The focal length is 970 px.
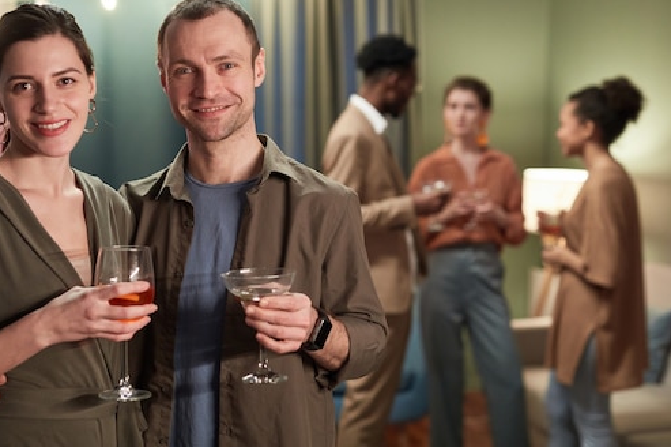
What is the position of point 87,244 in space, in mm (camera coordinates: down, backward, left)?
(30, -1358, 349)

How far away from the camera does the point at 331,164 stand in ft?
9.84

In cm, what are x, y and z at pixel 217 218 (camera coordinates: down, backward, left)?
(-1, -143, 17)

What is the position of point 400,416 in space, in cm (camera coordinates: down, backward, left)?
(78, -397, -27)

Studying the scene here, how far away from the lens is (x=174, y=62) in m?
1.36

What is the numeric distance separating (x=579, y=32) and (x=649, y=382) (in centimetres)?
155

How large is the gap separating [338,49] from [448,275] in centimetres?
88

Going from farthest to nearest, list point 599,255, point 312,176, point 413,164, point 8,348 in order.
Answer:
point 413,164, point 599,255, point 312,176, point 8,348

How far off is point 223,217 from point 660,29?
3.07 meters

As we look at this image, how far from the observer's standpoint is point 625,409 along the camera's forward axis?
347cm

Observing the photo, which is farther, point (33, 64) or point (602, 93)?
point (602, 93)

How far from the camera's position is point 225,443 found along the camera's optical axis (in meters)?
1.40

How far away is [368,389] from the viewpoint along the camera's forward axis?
10.6 feet

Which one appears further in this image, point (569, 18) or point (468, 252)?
point (569, 18)

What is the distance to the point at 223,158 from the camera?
1.43 meters

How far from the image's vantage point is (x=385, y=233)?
309cm

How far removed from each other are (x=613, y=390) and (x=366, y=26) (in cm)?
147

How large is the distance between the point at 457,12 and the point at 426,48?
0.21 metres

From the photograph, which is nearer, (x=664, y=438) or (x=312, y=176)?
(x=312, y=176)

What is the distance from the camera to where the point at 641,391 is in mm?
3626

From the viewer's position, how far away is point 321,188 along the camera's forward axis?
1441 mm

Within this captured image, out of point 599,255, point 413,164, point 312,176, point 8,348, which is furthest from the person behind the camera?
point 413,164

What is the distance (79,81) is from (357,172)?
68.2 inches
